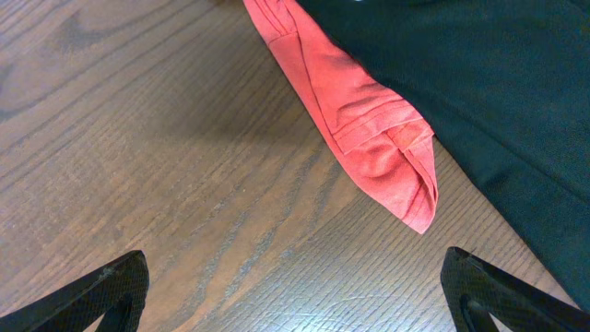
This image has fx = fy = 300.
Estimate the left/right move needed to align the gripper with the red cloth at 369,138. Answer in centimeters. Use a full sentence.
The arm's lateral step to align the jaws with the red cloth at 369,138 is 5.4 centimeters right.
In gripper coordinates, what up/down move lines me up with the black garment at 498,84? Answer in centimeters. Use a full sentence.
For the arm to point straight at the black garment at 498,84, its up/down shift in gripper coordinates is 3.3 centimeters up.
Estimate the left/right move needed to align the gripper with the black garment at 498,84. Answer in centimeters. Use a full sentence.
The arm's lateral step to align the jaws with the black garment at 498,84 is 15.4 centimeters right.
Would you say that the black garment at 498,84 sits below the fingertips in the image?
No.
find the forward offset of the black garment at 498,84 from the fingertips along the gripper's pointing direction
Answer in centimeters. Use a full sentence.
The forward distance from the fingertips along the gripper's axis to the black garment at 498,84 is 15.8 centimeters.
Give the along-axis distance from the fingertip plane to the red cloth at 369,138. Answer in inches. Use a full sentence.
The approach depth from the fingertips to the red cloth at 369,138 is about 5.2 inches.
